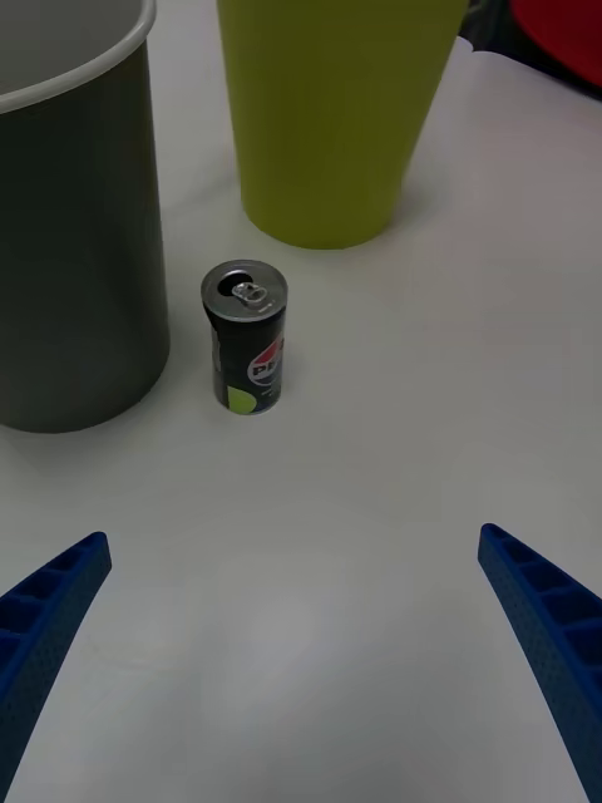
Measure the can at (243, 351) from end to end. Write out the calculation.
Actual size ≈ 11.0 cm
Endpoints: (243, 260), (243, 413)
Size in the image = 413 - 260 = 153 px
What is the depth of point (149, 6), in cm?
20.8
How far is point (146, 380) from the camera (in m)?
0.362
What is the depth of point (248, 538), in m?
0.319
